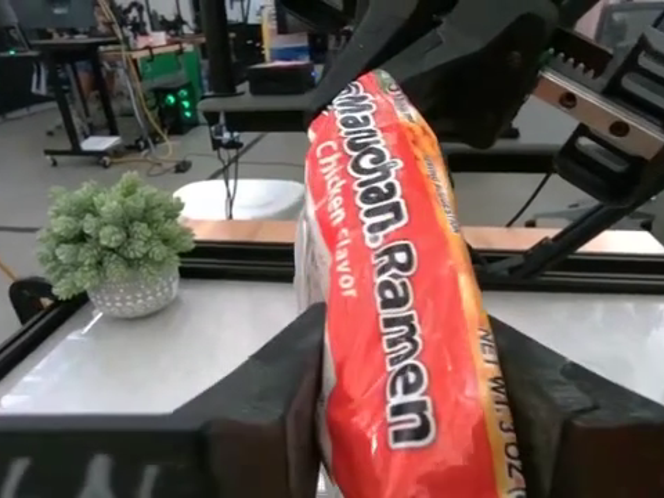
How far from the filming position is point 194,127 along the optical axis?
4614mm

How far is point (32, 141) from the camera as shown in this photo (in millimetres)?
4626

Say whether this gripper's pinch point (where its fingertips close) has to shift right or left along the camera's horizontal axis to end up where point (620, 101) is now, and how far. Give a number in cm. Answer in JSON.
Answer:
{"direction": "right", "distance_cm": 8.5}

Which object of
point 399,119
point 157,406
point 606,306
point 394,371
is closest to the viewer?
point 394,371

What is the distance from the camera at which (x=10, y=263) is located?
242.2 centimetres

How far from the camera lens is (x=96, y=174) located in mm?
3643

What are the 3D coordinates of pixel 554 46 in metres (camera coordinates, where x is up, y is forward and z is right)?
(0.072, 0.156, 0.079)

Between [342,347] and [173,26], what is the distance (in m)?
5.439

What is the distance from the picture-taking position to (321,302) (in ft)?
0.340

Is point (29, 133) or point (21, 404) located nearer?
point (21, 404)

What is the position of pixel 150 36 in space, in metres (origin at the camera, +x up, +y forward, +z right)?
(2.080, 4.469, -1.776)

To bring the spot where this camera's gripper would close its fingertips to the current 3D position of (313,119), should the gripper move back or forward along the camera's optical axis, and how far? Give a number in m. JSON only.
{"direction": "forward", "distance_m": 0.022}

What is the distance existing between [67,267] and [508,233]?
52.9 cm

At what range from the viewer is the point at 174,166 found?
3.615 meters

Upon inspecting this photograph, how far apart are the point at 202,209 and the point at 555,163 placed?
3.810ft

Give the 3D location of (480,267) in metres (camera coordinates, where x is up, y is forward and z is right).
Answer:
(-0.022, 0.513, 0.173)

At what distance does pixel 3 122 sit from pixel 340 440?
6.528 m

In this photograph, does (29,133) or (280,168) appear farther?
(29,133)

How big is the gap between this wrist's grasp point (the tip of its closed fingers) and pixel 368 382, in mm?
33

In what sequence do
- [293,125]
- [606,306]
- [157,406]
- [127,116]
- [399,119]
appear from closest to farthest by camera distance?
[399,119]
[157,406]
[606,306]
[293,125]
[127,116]

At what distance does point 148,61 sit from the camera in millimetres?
4418

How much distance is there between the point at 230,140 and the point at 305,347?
3.055ft

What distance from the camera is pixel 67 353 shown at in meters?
0.447

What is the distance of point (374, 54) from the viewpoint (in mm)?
139

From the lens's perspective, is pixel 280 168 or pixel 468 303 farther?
pixel 280 168

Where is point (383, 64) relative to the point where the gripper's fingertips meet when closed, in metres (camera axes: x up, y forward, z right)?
(0.077, 0.029, 0.001)
